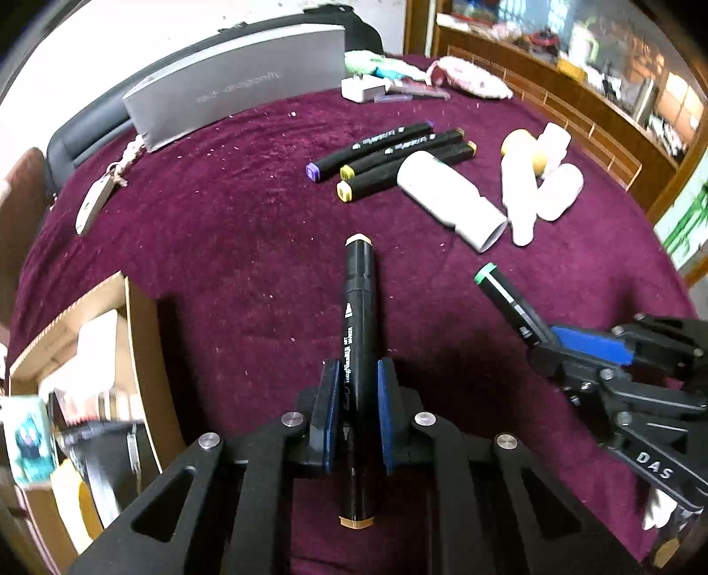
Question: Where along the depth axis is the point at (x=375, y=506), counting from the camera, in cm? Tell me briefly.
Answer: 9.0cm.

Question: What's the z-distance of the point at (x=465, y=206) from the camera, in cm? Tell me briefly.
Answer: 15.3cm, roughly.

Question: Which is further into the scene, the point at (x=575, y=367) or the point at (x=221, y=315)? Answer in a sentence.
Answer: My answer is the point at (x=221, y=315).

